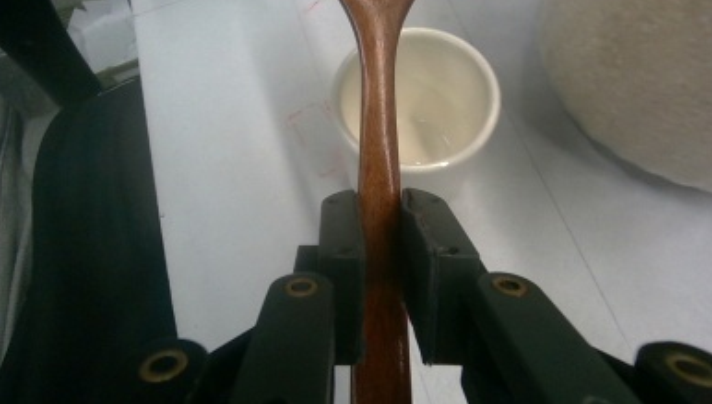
### Point to the brown wooden spoon.
[380, 128]

### Distance of point [198, 111] relative to point [59, 353]? No need to be exact. Don't use digits.
One hundred eighty-nine millimetres.

### How far back from the lens is the small white cup? No need to be exact. Don't use digits.
Two hundred millimetres.

